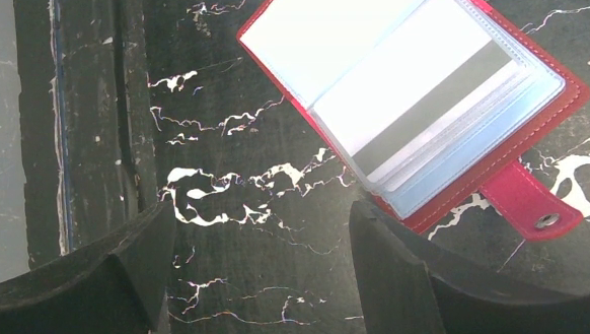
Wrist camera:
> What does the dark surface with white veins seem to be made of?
Black marble or similar stone
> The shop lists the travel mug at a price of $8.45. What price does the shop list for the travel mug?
The shop lists the travel mug at $8.45.
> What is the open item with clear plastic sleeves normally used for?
It is normally used for holding and protecting cards.
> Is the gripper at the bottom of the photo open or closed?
Open
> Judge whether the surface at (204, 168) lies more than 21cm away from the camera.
yes
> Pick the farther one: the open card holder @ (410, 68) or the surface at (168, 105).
the surface at (168, 105)
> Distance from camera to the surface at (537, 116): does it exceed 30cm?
no
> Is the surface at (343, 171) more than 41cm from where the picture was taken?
no
